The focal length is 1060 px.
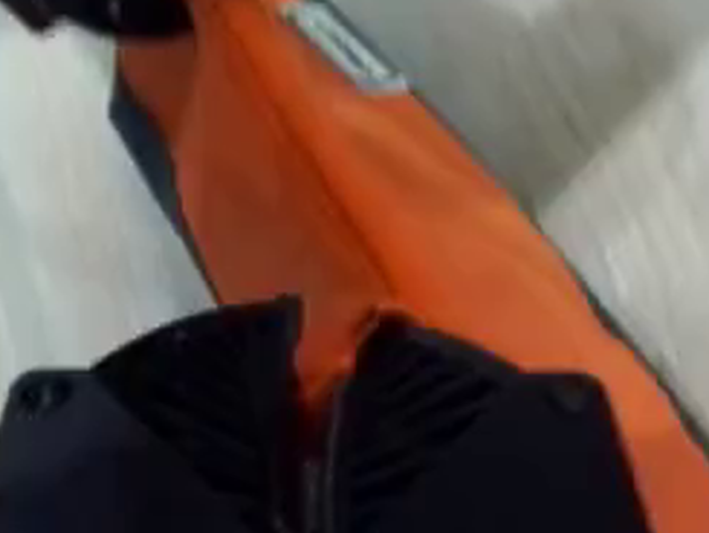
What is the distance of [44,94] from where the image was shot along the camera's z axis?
1.131ft

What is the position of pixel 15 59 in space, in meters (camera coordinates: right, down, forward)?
(-0.114, -0.070, 0.348)

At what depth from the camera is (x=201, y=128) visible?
0.853 feet

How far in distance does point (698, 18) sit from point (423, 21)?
0.268ft

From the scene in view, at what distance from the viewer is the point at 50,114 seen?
34.4 cm

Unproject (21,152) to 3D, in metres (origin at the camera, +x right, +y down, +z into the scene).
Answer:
(-0.110, -0.038, 0.344)

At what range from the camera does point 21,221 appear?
13.43 inches

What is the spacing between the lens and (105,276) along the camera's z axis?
0.336 metres

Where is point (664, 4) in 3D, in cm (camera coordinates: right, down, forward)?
(9.3, -7.9, 32.2)

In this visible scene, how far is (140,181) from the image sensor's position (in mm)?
337

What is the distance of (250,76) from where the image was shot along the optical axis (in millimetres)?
229

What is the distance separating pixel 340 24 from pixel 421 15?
1.79 inches

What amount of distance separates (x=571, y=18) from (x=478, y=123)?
0.139 ft

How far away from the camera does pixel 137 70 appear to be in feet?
0.931

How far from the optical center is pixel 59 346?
335 millimetres
